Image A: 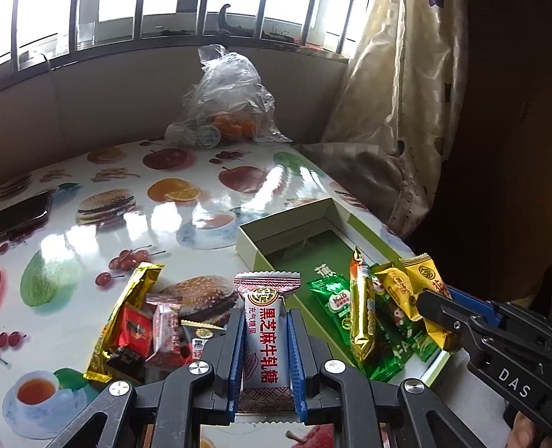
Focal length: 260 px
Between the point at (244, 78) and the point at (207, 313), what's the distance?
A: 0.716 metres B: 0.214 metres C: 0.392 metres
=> C
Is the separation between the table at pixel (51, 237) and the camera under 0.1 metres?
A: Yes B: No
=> B
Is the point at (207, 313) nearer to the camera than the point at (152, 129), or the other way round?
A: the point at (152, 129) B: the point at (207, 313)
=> B
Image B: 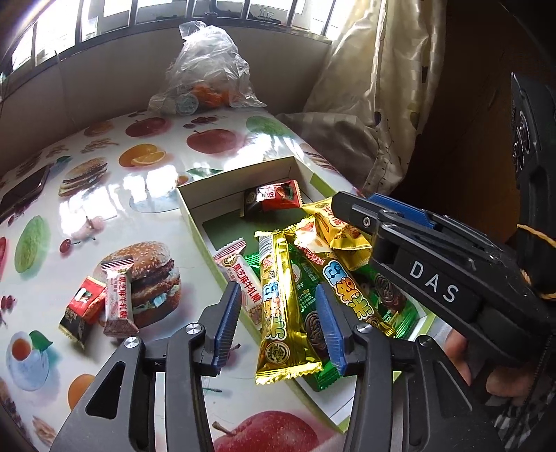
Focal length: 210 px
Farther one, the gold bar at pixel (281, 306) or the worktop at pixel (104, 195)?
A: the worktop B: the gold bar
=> A
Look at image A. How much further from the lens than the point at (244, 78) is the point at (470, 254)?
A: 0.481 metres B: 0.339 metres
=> B
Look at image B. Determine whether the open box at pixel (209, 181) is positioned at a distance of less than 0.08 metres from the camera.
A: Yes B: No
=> B
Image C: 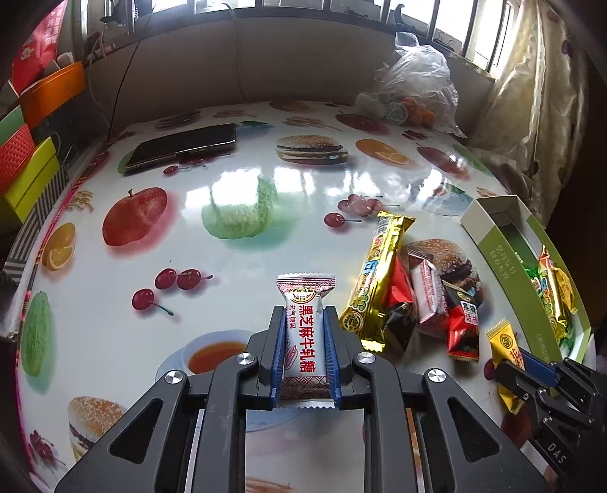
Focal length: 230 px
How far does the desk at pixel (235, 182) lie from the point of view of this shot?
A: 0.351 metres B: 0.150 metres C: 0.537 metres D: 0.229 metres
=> D
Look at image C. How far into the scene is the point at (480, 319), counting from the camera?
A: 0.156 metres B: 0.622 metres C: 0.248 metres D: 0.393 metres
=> A
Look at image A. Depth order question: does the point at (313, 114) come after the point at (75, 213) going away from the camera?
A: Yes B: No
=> A
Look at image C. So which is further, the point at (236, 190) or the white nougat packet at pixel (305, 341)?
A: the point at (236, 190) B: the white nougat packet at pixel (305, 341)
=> A
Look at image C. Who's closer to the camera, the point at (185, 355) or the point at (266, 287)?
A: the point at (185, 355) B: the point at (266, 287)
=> A
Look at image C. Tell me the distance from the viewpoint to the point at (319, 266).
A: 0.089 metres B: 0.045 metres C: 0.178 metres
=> C
